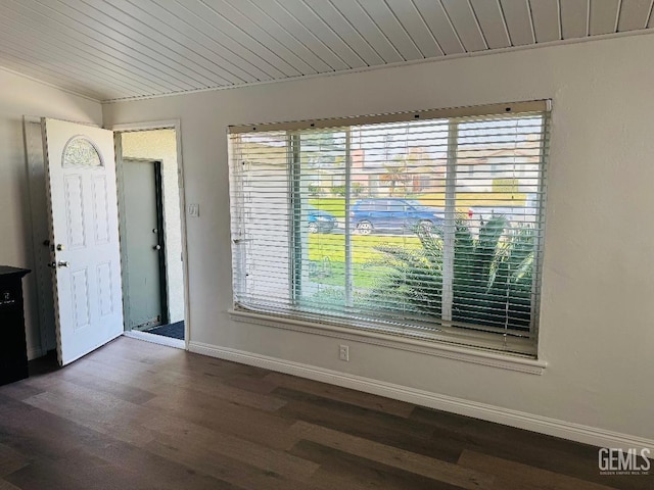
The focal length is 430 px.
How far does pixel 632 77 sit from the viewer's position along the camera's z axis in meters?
2.23

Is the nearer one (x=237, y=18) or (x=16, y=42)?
(x=237, y=18)

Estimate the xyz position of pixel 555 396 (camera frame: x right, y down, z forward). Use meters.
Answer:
(1.38, 0.91, 2.58)

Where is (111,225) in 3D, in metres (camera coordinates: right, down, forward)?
(-2.07, -0.19, 4.12)

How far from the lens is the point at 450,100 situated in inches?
106

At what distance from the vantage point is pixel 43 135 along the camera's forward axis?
11.3ft

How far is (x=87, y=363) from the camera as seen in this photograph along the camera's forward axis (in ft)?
12.1

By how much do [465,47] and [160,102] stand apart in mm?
2648

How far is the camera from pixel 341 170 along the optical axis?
3129 mm

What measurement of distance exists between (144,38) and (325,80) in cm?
121

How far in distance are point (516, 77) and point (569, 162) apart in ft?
1.91

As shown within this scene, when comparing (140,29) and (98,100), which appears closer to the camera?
(140,29)

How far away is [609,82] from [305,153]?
1.96 meters

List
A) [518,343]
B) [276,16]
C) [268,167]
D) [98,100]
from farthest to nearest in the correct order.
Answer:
[98,100] → [268,167] → [518,343] → [276,16]

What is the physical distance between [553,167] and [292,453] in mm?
2200

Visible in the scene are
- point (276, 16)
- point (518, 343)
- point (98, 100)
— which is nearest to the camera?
point (276, 16)

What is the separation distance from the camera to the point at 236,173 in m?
3.58

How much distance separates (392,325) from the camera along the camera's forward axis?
3064 mm

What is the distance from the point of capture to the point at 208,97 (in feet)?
11.7

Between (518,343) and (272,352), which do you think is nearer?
(518,343)

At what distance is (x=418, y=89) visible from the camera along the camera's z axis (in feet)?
9.09

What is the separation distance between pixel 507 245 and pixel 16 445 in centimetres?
314

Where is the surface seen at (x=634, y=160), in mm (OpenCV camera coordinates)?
(1628, -447, 2270)
